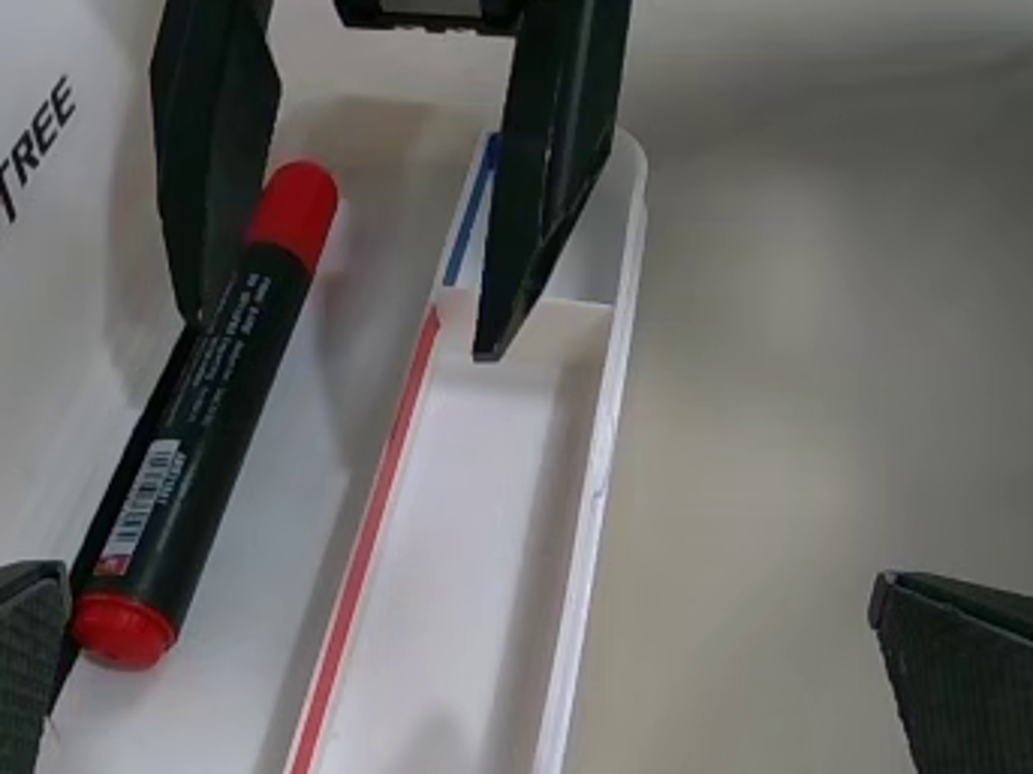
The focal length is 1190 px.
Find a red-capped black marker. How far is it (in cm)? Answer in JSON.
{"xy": [140, 588], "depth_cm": 19.3}
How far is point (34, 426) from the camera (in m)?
0.207
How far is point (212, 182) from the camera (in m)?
0.207
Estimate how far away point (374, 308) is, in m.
0.243
